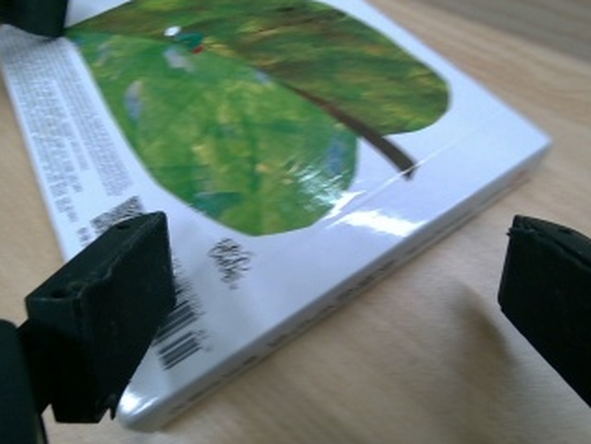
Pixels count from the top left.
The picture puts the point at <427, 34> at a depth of 16 centimetres.
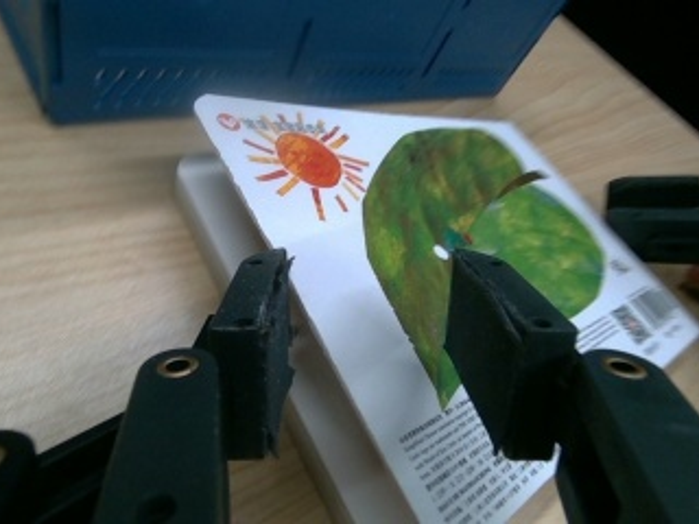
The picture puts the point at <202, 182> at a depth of 15 centimetres.
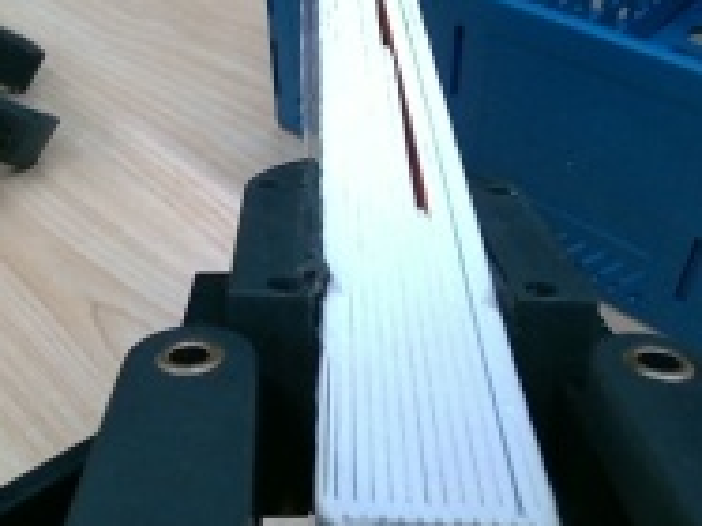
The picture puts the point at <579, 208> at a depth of 25 centimetres.
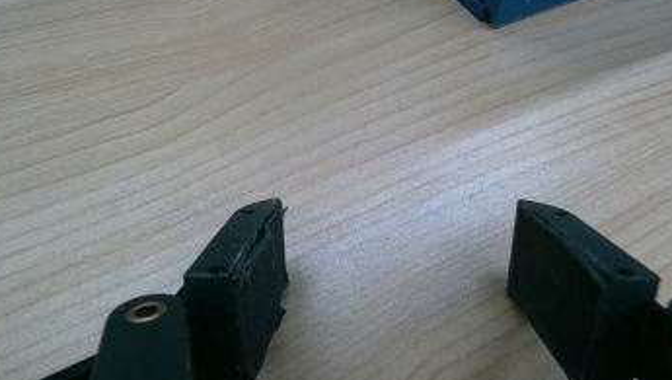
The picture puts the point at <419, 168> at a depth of 13 centimetres.
